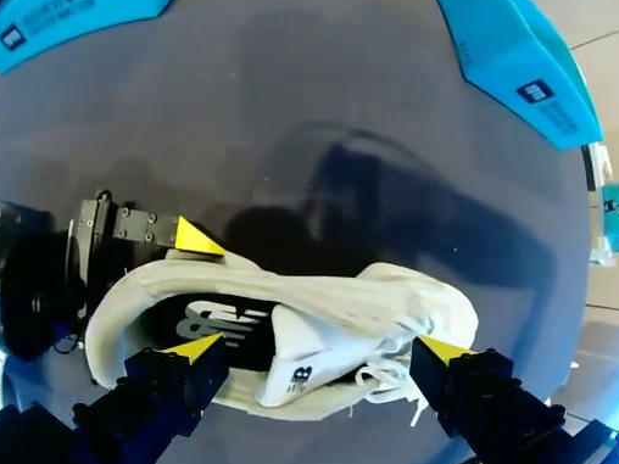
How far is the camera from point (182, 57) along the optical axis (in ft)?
0.616

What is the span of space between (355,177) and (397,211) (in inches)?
2.08

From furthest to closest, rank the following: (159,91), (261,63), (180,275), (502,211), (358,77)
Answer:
(502,211) → (358,77) → (261,63) → (159,91) → (180,275)

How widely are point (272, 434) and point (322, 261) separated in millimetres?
182

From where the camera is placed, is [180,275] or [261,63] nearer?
[180,275]

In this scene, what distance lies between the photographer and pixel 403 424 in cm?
22.9

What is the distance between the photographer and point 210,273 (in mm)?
117

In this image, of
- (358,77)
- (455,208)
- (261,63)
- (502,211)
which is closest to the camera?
(261,63)

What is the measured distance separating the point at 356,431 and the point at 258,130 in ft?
1.043

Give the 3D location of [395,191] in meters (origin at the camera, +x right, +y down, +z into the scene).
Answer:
(0.081, -0.039, 0.233)

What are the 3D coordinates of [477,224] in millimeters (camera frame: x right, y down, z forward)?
(200, -11, 261)

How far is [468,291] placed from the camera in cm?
25.4

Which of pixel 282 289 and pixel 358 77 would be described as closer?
pixel 282 289

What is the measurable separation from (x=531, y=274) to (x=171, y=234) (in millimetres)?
477

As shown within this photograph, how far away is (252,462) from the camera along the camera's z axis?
0.608ft

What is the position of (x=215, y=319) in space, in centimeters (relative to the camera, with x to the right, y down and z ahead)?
(-6.3, 5.7, 15.4)

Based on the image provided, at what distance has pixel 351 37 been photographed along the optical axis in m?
0.232

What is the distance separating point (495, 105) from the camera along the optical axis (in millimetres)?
288

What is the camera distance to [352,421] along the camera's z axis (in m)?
0.214

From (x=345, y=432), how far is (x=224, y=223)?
0.246 metres

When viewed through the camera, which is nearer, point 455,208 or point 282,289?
point 282,289

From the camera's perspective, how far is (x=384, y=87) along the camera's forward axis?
23.7 cm

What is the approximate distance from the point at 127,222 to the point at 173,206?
52 mm
